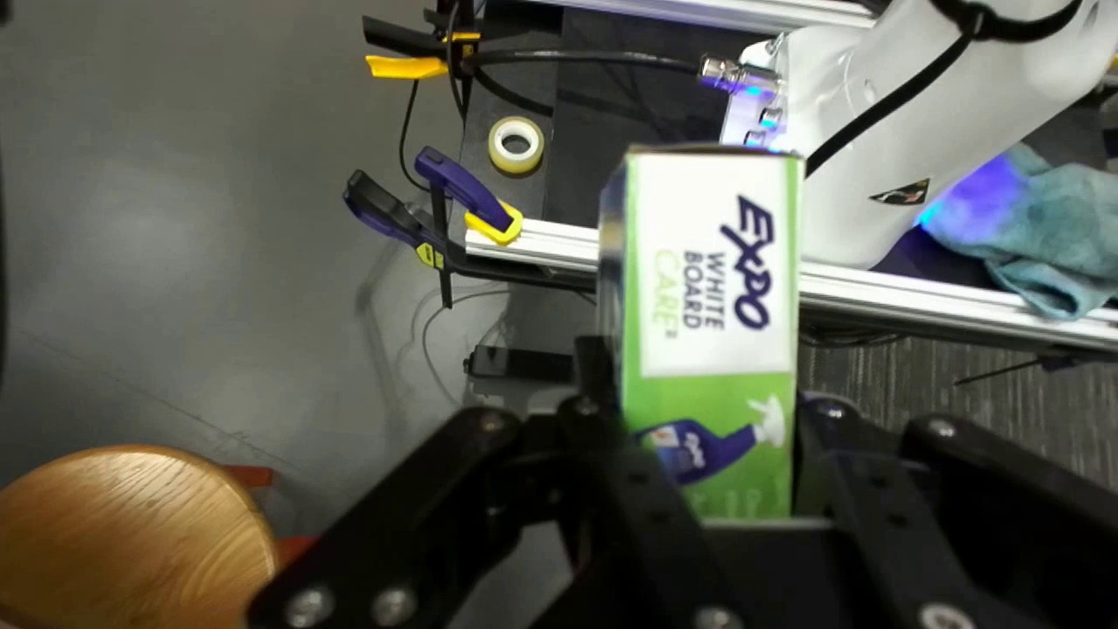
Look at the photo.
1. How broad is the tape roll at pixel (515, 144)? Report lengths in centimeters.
Somewhere near 4.7 cm.
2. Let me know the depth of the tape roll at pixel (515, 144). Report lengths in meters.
Around 0.539 m.
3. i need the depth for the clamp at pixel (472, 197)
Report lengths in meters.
The clamp at pixel (472, 197) sits about 0.444 m away.
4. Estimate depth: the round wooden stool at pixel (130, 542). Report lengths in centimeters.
Maybe 65.5 cm.
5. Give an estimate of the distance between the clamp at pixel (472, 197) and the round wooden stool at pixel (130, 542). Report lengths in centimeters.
About 53.6 cm.
